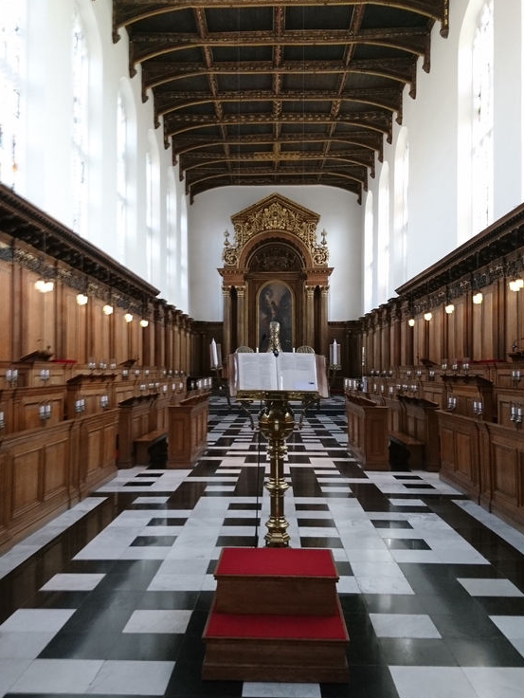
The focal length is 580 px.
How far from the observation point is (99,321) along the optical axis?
47.7ft

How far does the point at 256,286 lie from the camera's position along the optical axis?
2795cm

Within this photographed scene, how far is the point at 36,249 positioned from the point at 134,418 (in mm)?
3785

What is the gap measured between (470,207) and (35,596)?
12214mm

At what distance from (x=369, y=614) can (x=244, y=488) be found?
418cm

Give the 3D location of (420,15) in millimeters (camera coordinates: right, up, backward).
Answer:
(4316, 9091, -15796)

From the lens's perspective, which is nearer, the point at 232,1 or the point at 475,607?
the point at 475,607

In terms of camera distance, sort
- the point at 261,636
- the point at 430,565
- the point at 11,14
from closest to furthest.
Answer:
1. the point at 261,636
2. the point at 430,565
3. the point at 11,14

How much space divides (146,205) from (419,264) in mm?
8874

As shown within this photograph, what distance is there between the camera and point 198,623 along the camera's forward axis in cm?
380

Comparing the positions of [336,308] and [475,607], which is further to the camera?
[336,308]

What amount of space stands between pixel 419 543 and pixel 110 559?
2894 mm

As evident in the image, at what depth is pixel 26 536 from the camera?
565 centimetres

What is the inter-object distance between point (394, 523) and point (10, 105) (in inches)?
372

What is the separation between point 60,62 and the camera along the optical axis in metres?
11.3

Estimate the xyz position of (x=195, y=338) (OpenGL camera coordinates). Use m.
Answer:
(-3.26, 0.54, -28.23)

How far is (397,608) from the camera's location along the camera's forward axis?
407 cm

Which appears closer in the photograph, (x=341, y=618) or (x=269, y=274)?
(x=341, y=618)

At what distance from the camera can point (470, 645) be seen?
11.6ft

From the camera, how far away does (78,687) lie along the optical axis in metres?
3.05

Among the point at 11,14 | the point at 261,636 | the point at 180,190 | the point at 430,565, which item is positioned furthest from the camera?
the point at 180,190

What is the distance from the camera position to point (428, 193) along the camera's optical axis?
15811 mm

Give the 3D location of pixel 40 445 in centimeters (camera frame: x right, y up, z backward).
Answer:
(-237, -103, -612)
